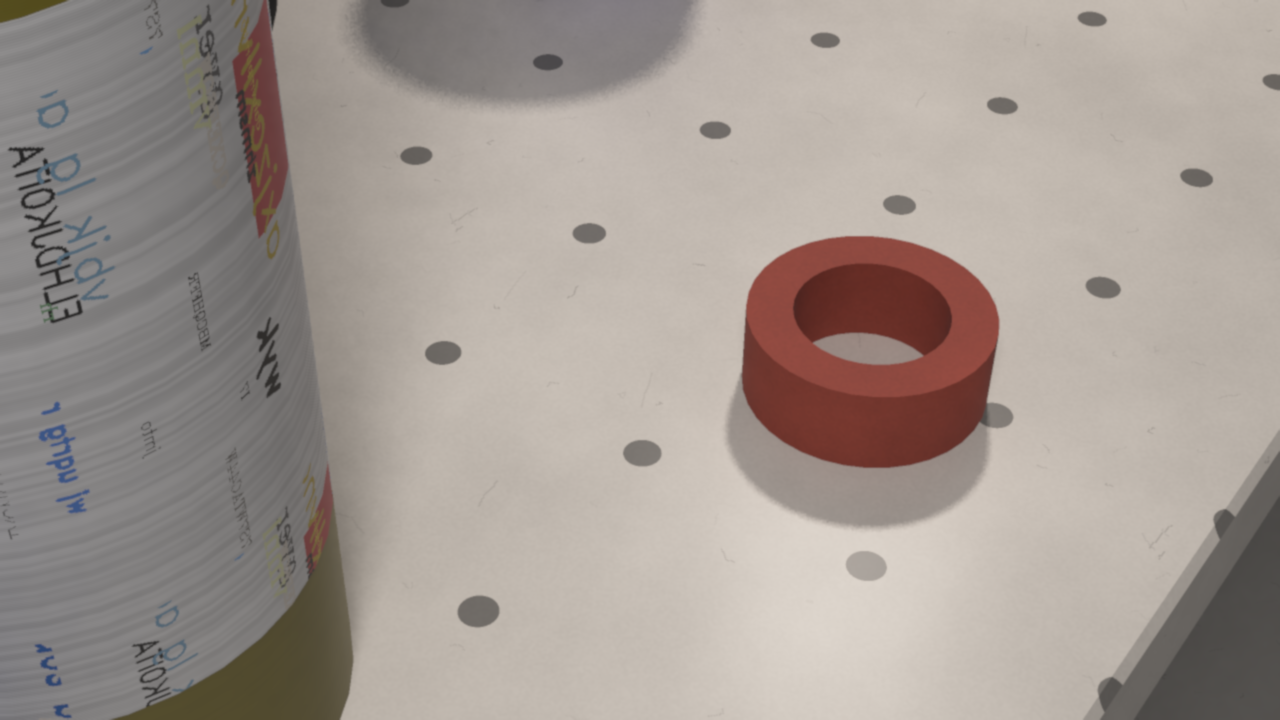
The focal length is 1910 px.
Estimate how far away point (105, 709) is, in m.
0.278
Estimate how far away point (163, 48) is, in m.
0.224
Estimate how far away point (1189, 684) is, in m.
1.155
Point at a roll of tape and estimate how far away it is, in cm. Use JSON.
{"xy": [863, 396], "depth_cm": 36.6}
